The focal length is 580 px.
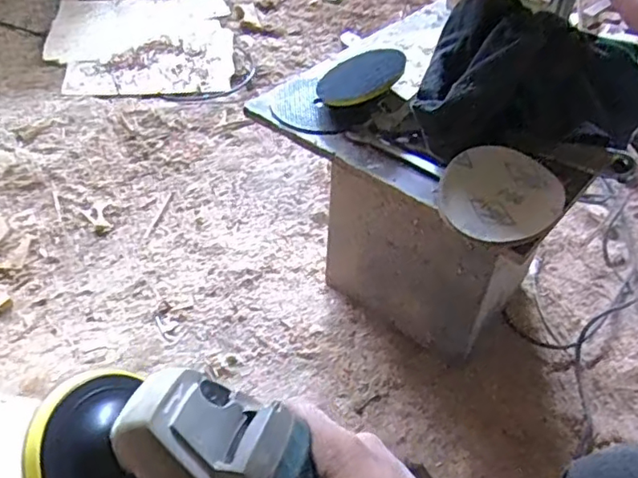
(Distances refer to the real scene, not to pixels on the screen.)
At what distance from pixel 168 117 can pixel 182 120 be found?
0.089 feet

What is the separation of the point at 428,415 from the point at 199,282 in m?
0.36

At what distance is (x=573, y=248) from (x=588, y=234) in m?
0.04

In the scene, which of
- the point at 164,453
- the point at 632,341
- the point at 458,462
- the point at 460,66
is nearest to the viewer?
the point at 164,453

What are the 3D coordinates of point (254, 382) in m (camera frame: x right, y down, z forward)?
(-0.080, 0.180, 0.731)

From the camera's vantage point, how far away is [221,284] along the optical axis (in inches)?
32.25

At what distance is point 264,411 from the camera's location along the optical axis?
292 mm

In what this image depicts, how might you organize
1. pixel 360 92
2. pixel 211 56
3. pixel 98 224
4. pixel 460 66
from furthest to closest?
pixel 211 56
pixel 98 224
pixel 360 92
pixel 460 66

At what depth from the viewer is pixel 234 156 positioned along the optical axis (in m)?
1.00

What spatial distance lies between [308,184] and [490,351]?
0.39m

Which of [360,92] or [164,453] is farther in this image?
[360,92]

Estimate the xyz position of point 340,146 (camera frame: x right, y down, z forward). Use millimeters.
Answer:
(21, -89, 559)

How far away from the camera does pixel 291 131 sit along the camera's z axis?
0.58 meters

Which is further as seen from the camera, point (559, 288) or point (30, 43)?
point (30, 43)

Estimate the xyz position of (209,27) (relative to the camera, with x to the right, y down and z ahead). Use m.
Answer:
(-0.235, -0.451, 1.246)

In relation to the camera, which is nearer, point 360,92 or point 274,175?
point 360,92

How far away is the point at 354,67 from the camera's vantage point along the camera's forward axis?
0.60 m

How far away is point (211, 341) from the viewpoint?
0.76 m

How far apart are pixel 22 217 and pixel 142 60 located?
426mm

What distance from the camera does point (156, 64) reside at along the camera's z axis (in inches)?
45.40

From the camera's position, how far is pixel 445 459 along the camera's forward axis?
67.2 cm

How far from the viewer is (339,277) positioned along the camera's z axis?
805mm

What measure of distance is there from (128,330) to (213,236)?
0.19m
